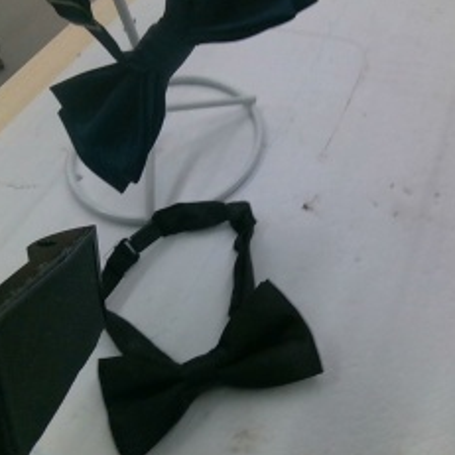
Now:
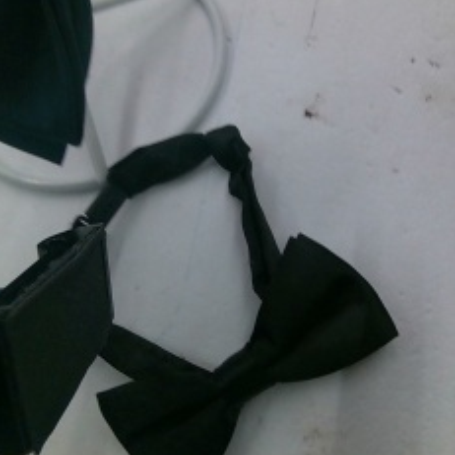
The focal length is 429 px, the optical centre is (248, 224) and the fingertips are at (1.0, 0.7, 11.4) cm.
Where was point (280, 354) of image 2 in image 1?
[232, 361]
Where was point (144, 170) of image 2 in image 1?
[179, 219]
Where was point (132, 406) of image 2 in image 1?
[122, 372]
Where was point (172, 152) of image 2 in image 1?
[201, 211]
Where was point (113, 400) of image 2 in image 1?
[109, 365]
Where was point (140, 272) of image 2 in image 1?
[154, 289]
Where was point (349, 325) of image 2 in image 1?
[287, 355]
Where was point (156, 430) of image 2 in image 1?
[132, 397]
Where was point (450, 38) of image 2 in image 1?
[423, 176]
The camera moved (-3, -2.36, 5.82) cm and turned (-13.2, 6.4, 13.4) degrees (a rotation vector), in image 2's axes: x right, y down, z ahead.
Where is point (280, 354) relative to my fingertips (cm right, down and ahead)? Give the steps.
Same point in image 1: (232, 361)
Lens distortion: small
Corrected for the turn = (232, 361) rotated by (13.2, -6.4, -13.4) degrees = (206, 265)
Disparity in y = 265 - 354 = -89 px
Pixels from centre = 265 - 224 = 41 px
Depth = (focal length * move down - pixels from centre * move ahead) / disparity = (429 * (-2.36) - 41 * 5.82) / (-89) = (-1012.44 - 238.62) / (-89) = -1251.06 / (-89) = 14.1 cm
Right of the camera = (x - centre x) * depth / focal length = (280 - 248) * 14.1 / 429 = 1.1 cm
Down from the camera = (y - centre y) * depth / focal length = (354 - 224) * 14.1 / 429 = 4.3 cm
From the fingertips = (right, down, depth) - fingertips = (1.1, 4.3, 14.1) - (1.0, 0.7, 11.4) = (0.1, 3.6, 2.7) cm
Is that point where the fingertips would close? no
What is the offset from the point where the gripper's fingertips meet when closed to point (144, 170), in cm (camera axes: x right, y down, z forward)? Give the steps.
Same point in image 1: (179, 219)
Lens distortion: small
Corrected for the turn = (179, 219) rotated by (13.2, -6.4, -13.4) degrees = (115, 141)
Disparity in x = 115 - 144 = -29 px
Pixels from centre = 115 - 248 = -133 px
Depth = (focal length * move right - pixels from centre * move ahead) / disparity = (429 * (-3) - (-133) * 5.82) / (-29) = (-1287 - (-774.06)) / (-29) = -512.94 / (-29) = 17.7 cm
Right of the camera = (x - centre x) * depth / focal length = (144 - 248) * 17.7 / 429 = -4.3 cm
Down from the camera = (y - centre y) * depth / focal length = (170 - 224) * 17.7 / 429 = -2.2 cm
From the fingertips = (right, down, depth) - fingertips = (-4.3, -2.2, 17.7) - (1.0, 0.7, 11.4) = (-5.3, -2.9, 6.3) cm
Is that point where the fingertips would close? no
